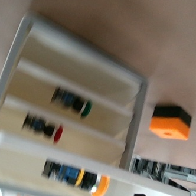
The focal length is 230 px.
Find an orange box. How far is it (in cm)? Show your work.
Position in the image: (170, 123)
Edge pixels: (151, 119), (190, 125)
Span in pixels = √((190 − 151)² + (125 − 119)²) = 39 px
True span ≈ 10.1 cm
Depth = focal length × true span / span in pixels = 230 × 10.1 / 39 = 59.6 cm
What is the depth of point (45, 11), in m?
0.379
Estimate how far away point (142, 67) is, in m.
0.453
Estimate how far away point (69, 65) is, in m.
0.470
